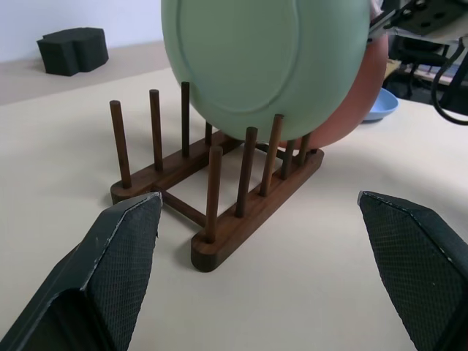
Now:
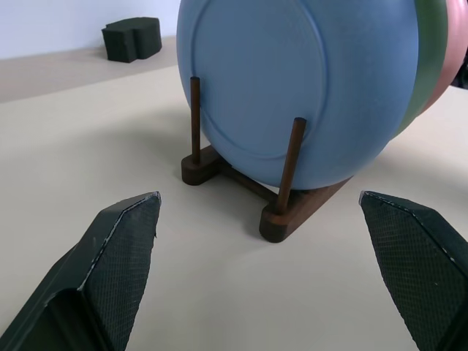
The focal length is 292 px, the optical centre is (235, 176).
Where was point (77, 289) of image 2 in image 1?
on the gripper
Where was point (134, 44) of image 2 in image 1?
[75, 56]
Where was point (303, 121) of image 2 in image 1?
moved
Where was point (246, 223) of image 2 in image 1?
[183, 249]
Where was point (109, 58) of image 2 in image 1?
[47, 72]
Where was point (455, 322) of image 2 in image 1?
on the gripper
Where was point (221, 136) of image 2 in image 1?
moved
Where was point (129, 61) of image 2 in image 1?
[70, 75]
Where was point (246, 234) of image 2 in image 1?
[182, 261]
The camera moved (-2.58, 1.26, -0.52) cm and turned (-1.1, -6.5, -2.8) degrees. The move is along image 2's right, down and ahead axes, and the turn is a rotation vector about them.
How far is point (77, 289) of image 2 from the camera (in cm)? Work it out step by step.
Match in image 1: it moves with the camera, so can't triangulate
Estimated depth ≈ 5.5 cm
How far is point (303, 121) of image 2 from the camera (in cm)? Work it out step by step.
Match in image 1: it moved, so can't triangulate
Estimated depth ≈ 17.0 cm
